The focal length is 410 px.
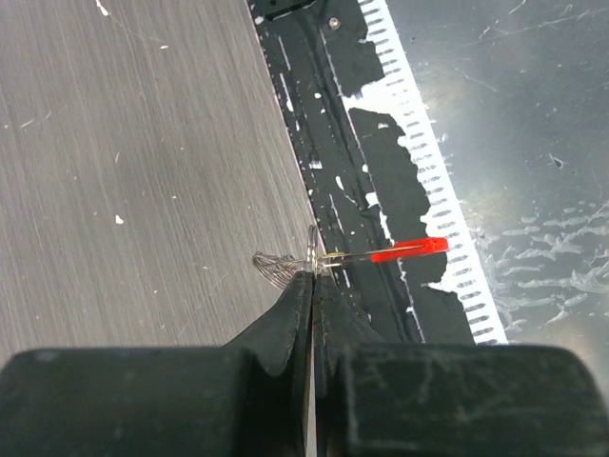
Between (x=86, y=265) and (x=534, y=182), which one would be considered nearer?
(x=534, y=182)

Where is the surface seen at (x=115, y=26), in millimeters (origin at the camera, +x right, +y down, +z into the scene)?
(-200, -214, 440)

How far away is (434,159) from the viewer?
37.4 cm

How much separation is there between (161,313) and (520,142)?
373mm

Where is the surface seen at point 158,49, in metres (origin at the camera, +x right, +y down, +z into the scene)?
(-0.151, -0.185, 0.429)

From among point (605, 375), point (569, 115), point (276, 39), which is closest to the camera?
point (605, 375)

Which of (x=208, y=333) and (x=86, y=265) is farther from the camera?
(x=86, y=265)

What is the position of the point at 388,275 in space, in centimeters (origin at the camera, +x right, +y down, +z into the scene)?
(7.7, 4.3, 37.2)

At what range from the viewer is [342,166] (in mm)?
388

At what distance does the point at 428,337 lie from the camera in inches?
14.19

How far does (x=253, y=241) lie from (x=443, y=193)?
0.18 m

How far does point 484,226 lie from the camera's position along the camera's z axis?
36.1 cm

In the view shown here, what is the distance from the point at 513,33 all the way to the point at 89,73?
42.5cm

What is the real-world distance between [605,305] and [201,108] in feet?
1.36

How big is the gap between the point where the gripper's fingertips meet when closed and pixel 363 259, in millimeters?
234

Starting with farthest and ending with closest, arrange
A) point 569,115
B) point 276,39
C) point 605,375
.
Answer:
point 276,39, point 569,115, point 605,375

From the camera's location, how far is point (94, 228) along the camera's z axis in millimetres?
423

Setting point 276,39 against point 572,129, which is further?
point 276,39

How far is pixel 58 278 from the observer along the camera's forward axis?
42.5 centimetres

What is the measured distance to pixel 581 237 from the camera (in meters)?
0.35

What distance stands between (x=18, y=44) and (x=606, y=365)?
662 mm

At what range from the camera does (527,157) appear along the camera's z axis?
1.182 feet

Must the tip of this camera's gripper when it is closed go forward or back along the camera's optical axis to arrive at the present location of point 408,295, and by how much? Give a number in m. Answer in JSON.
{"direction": "forward", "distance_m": 0.218}

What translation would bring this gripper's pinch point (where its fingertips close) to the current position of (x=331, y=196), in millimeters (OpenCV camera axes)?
(23, -49, 238)

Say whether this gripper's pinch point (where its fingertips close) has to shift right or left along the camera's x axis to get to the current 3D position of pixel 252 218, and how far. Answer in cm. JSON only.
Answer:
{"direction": "left", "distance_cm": 5.2}

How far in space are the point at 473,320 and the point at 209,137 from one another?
0.30 metres

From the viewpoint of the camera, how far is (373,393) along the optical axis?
0.03m
